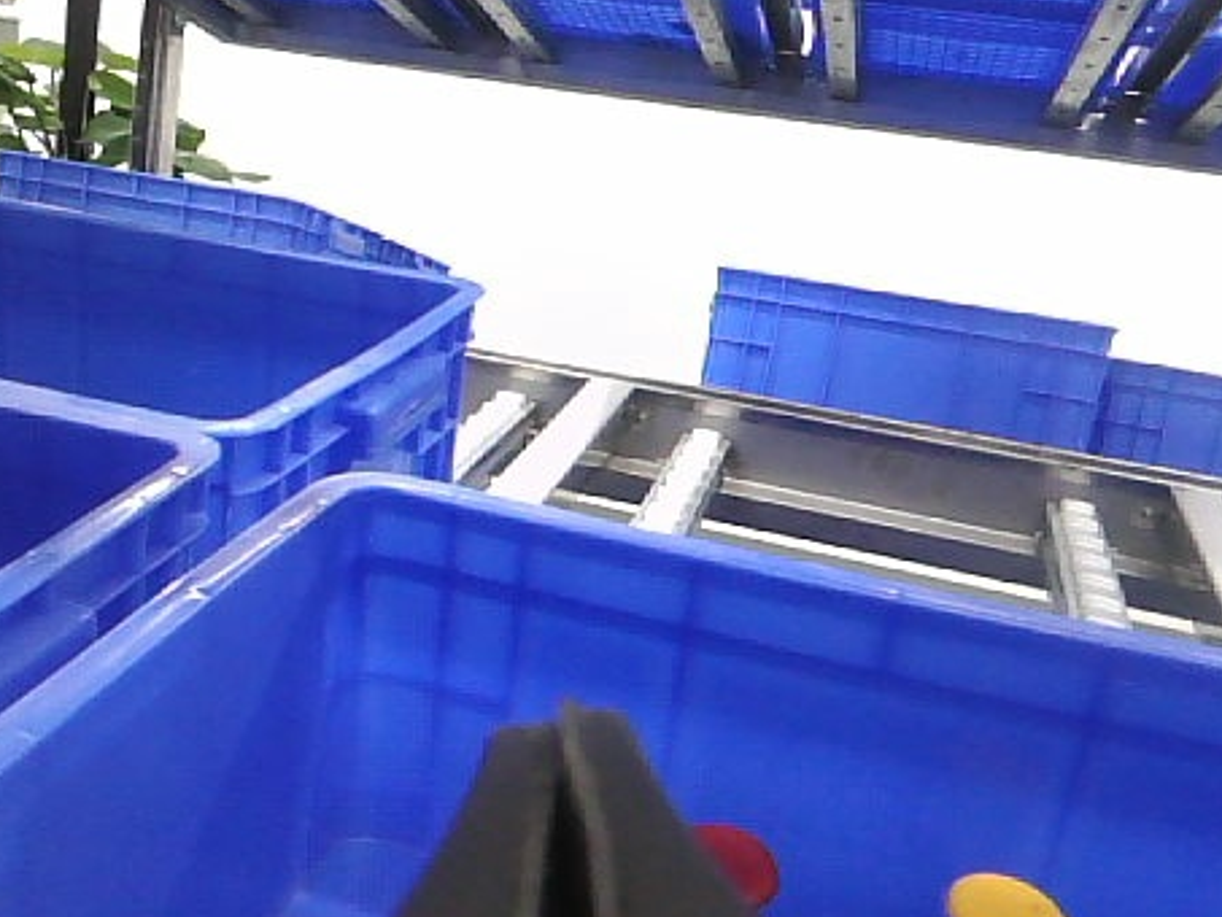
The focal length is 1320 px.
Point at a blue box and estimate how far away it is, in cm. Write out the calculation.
Pixel: (791, 338)
Endpoints: (710, 327), (1099, 389)
Apparent span = sqrt((1099 - 710)**2 + (389 - 327)**2) = 394 px
Actual span ~ 31.1 cm
Distance = focal length * actual span / apparent span = 1320 * 31.1 / 394 = 104.2 cm
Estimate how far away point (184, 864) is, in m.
0.399
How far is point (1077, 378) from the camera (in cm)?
104.9
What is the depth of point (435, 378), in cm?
67.8
